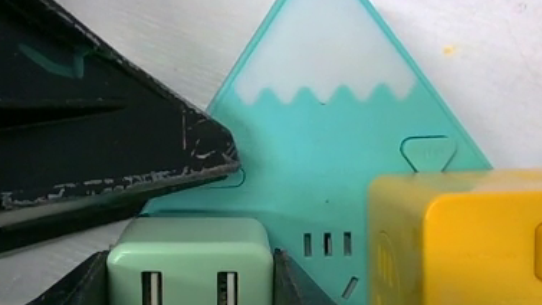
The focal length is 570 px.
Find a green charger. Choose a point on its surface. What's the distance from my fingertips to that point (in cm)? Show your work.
Where the fingertips would meet: pixel (191, 270), depth ≈ 14.9 cm
Green charger: pixel (189, 297), depth ≈ 13.4 cm
Ahead = object depth - fingertip depth = 13.4 - 14.9 = -1.5 cm
Right of the fingertips ≈ 0.0 cm
Down from the fingertips ≈ 0.4 cm
Straight-line distance = sqrt(ahead^2 + right^2 + down^2) = sqrt((-1.5)^2 + 0.0^2 + 0.4^2) = 1.6 cm
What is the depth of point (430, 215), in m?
0.121
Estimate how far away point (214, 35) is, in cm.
22.6
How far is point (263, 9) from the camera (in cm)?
22.6
